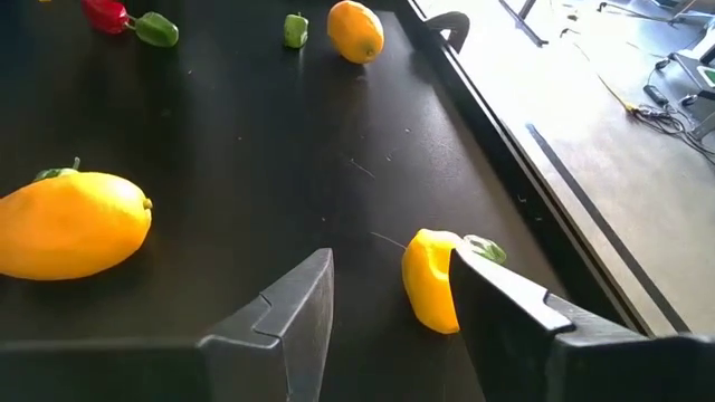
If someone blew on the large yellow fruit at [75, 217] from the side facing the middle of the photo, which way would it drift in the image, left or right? Left.
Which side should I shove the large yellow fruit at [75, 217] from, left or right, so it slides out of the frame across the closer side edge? Right.
